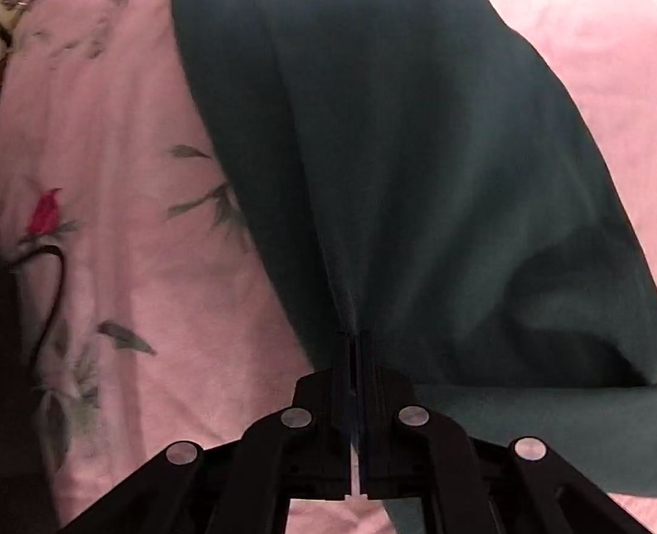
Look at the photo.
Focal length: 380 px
**Question:** Depth of point (58, 370) from the viewer? Report lengths in centimeters. A rough figure will do. Number only.
**Answer:** 14

**Question:** Depth of point (147, 9) from the viewer? Report lengths in centimeters. A rough figure will do. Number only.
**Answer:** 19

**Question:** Depth of point (485, 302) from the viewer? Report lengths in centimeters. A rough figure will do. Number only.
**Answer:** 14

